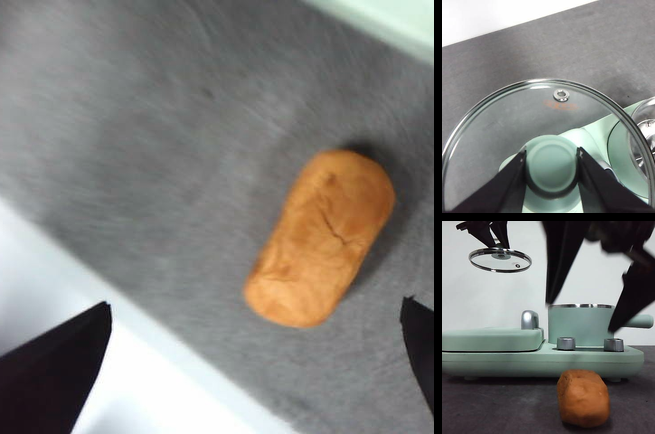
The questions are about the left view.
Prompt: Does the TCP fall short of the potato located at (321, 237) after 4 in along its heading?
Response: no

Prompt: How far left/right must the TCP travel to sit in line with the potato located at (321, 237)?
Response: It comes to 0.028 m to the right.

